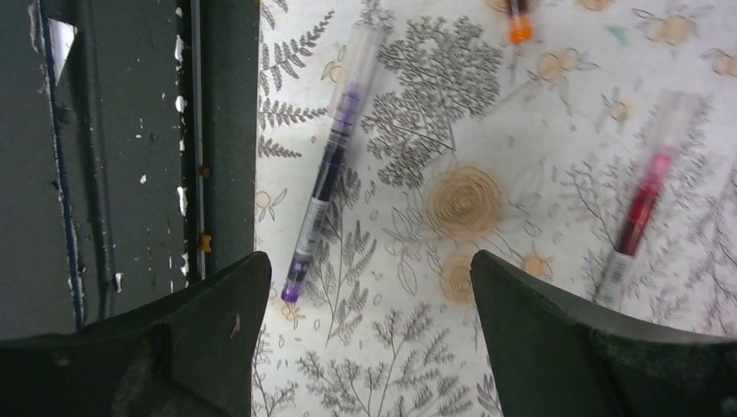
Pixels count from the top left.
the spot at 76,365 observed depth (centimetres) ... 5
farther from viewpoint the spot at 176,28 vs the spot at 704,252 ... spot at 704,252
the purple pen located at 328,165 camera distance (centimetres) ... 18
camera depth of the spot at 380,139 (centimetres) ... 19
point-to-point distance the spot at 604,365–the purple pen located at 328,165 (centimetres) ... 14
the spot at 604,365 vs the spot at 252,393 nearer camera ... spot at 604,365
